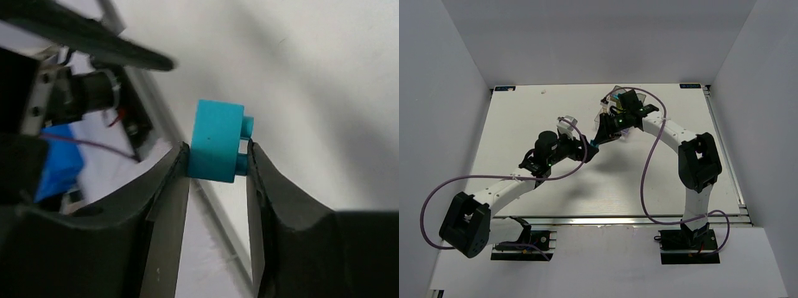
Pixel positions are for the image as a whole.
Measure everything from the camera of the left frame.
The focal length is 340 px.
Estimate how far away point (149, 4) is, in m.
0.44
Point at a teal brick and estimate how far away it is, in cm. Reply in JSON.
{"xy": [217, 134], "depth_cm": 13.5}
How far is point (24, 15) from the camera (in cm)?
14.3
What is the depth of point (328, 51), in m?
0.26
